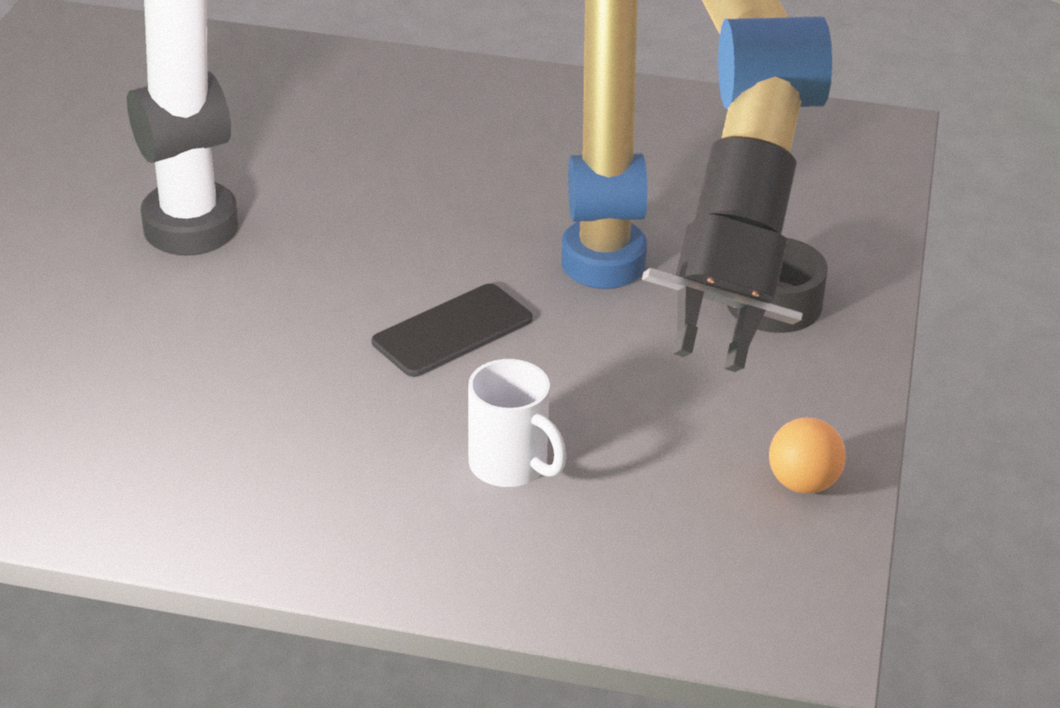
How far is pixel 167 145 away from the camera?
192.8 cm

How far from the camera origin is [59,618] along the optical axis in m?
2.88

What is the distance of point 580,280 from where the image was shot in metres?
1.98

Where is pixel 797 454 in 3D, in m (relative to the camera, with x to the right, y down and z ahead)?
(0.232, 0.087, 1.705)

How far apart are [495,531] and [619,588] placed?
124 millimetres

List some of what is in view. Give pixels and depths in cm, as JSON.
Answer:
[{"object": "phone", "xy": [451, 329], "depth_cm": 190.9}]

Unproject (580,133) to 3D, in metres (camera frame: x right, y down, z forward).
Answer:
(0.057, -0.247, 2.207)

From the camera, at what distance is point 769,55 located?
1408mm

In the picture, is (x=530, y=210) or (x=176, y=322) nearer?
(x=176, y=322)

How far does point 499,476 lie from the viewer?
1.74 meters

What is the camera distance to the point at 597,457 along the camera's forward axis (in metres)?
1.78

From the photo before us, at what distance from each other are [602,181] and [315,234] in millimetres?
322

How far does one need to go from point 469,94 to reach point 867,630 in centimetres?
90.3

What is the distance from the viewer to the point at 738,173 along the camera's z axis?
1390 mm

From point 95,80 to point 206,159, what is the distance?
368mm

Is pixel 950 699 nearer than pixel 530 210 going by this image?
No

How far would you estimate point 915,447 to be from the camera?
320.9 cm

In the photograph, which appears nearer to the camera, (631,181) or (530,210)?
(631,181)
